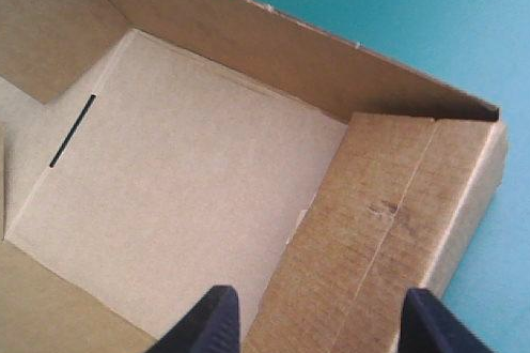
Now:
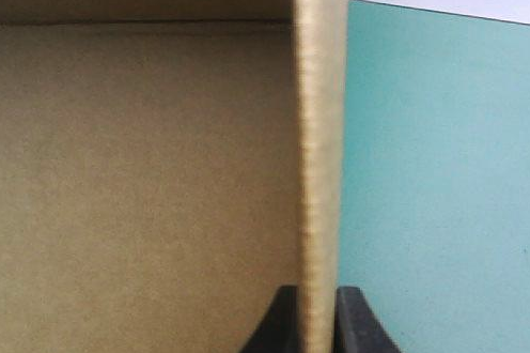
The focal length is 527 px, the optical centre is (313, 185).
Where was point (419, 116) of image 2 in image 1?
out of view
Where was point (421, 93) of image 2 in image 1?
out of view
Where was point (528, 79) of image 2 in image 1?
out of view
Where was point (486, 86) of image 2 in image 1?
out of view
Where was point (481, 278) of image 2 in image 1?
[512, 135]
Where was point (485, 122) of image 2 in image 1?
out of view
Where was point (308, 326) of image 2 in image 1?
moved
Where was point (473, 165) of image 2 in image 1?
out of view
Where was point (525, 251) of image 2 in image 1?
out of view
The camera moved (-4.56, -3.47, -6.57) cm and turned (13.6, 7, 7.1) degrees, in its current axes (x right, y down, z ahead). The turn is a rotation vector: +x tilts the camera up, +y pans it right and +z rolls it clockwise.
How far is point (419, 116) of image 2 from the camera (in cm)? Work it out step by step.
Match in image 1: out of view, so can't triangulate
Estimated depth: about 46.1 cm
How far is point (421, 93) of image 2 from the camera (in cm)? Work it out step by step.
Match in image 1: out of view, so can't triangulate
Estimated depth: about 47.0 cm
